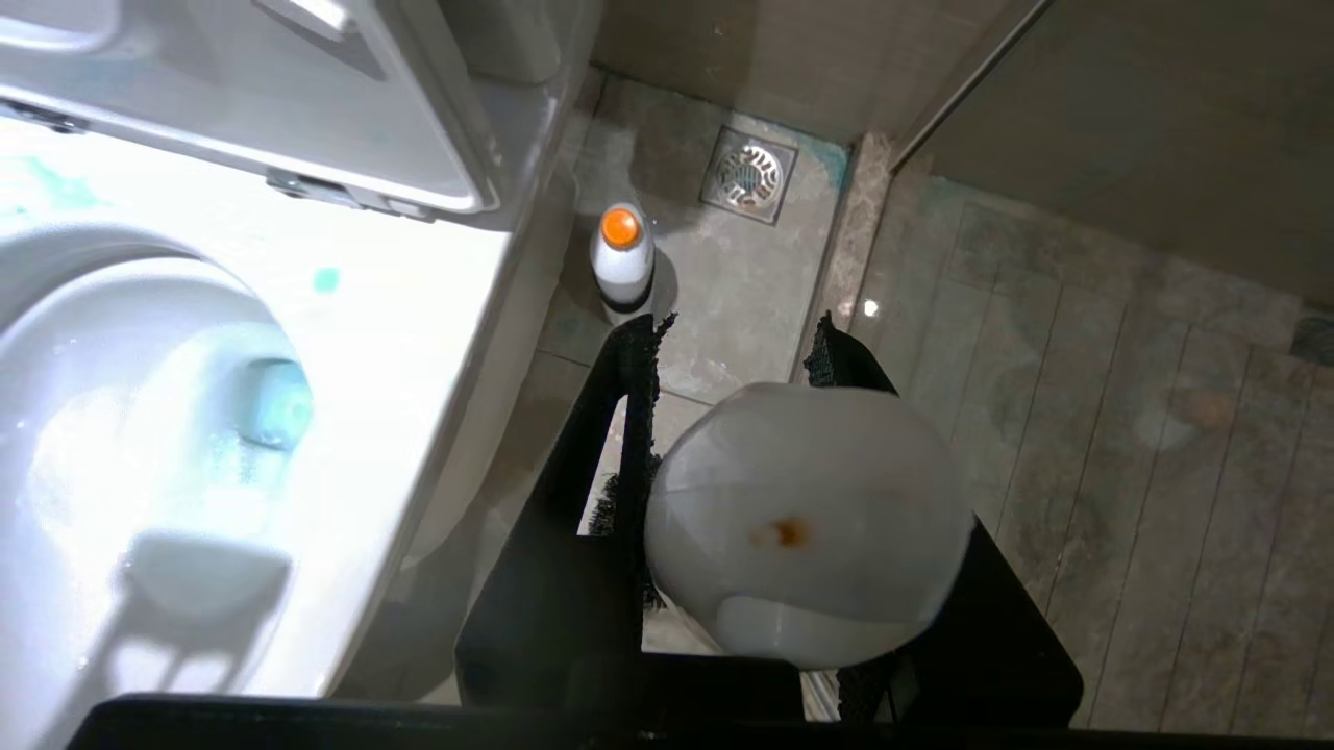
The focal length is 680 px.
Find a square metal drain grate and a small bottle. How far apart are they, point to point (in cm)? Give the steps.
Square metal drain grate: at (752, 163), depth ≈ 83.9 cm
Small bottle: at (622, 241), depth ≈ 55.9 cm
Gap across the image ≈ 20.8 cm
Depth gap = 83.9 - 55.9 = 28.0 cm
Distance = √(gap across the image² + depth gap²) = √(20.8² + 28.0²) = 34.9 cm
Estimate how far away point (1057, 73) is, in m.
0.561
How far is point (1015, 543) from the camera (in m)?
0.796
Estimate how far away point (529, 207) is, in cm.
41.0
